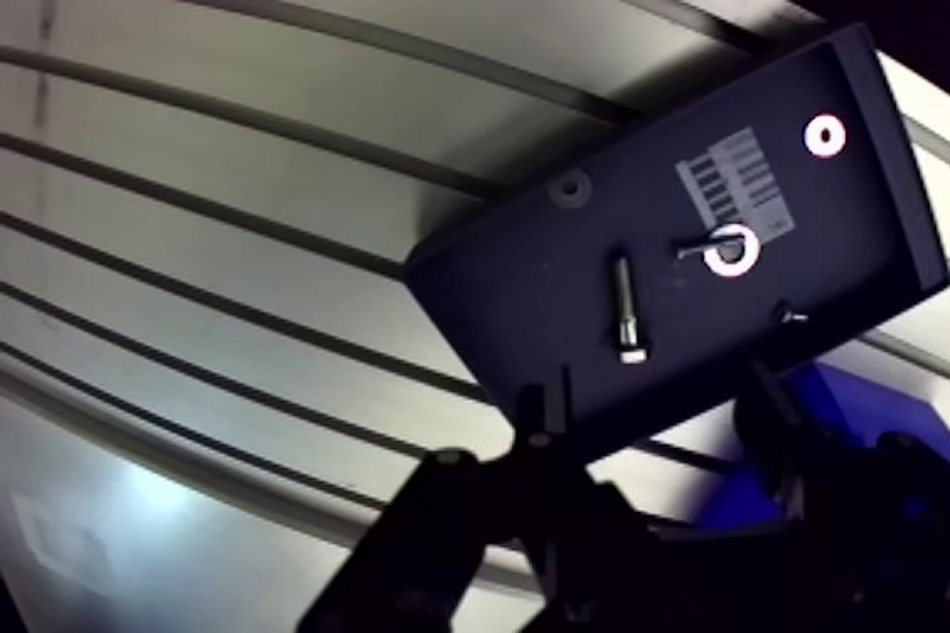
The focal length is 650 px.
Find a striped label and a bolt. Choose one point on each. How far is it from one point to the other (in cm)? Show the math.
Striped label: at (728, 180), depth ≈ 25.8 cm
Bolt: at (634, 354), depth ≈ 27.8 cm
Difference in the image plane ≈ 8.2 cm
Depth difference = 27.8 - 25.8 = 2.0 cm
Distance = √(difference in the image plane² + depth difference²) = √(8.2² + 2.0²) = 8.4 cm
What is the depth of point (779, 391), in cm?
15.3
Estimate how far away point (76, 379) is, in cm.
33.6
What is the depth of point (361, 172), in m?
0.270
